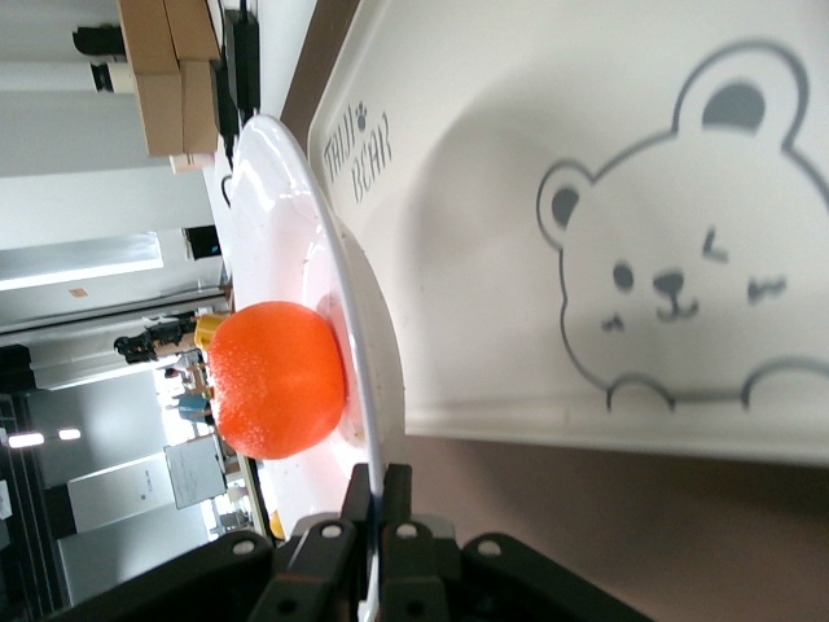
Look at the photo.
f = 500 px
If this image were projected onto a thin screen and watched from in front of the screen, would the orange at x=275, y=353 appear to the left or right of the bear drawing? -> left
If the robot visits the orange at x=275, y=353 first and then the bear drawing, which way does it travel between them, left or right? -> right
In pixel coordinates with the origin at the top-left and y increasing downward, which has the larger y value: the bear drawing or the orange at x=275, y=353? -> the orange
Suppose the image is a map with north at the top. Is the bear drawing north of the orange at x=275, y=353? -> yes
